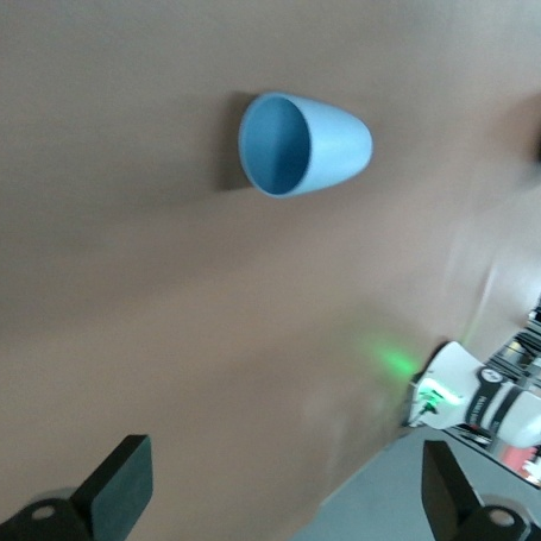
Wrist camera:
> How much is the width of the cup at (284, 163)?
Roughly 6.9 cm
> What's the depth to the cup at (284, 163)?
Roughly 39.3 cm
